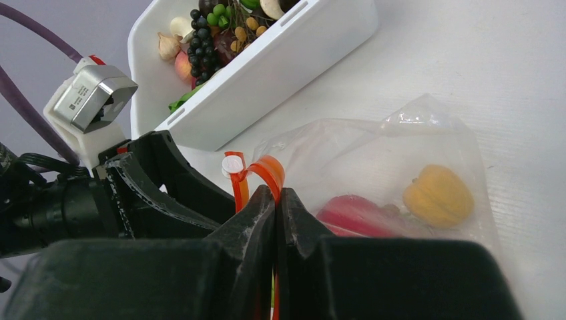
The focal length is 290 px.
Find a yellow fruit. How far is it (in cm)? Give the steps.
Location: (437, 197)
Endpoints: (420, 218), (459, 179)
Size in the image = sqrt((459 - 420)^2 + (218 - 179)^2) = 55 px
Physical size ≈ 6.0 cm
Depth = focal length * physical size / size in the image = 290 * 6.0 / 55 = 31.6 cm
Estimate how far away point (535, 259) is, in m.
0.264
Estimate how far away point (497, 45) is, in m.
0.328
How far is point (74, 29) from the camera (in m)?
0.626
